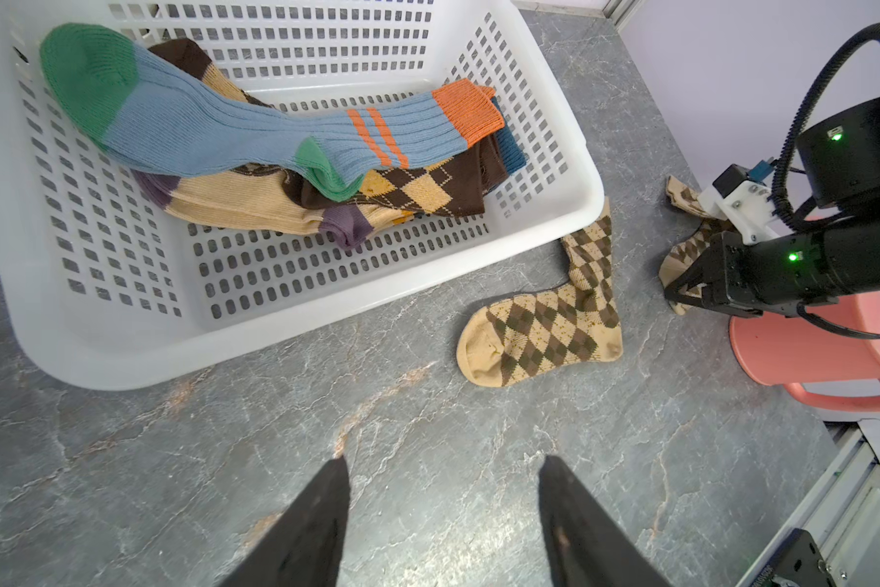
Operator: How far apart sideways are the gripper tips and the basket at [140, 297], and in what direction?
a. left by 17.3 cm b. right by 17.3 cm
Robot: a
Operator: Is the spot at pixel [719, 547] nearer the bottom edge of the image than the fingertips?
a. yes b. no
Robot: a
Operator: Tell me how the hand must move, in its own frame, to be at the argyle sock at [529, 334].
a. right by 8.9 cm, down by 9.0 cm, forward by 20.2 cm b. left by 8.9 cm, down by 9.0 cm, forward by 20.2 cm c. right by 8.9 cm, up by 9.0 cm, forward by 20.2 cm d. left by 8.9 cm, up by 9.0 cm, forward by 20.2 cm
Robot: a
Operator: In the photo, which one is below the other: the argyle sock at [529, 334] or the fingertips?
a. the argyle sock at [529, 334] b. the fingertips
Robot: b
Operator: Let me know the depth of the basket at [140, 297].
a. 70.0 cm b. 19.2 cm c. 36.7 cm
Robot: b
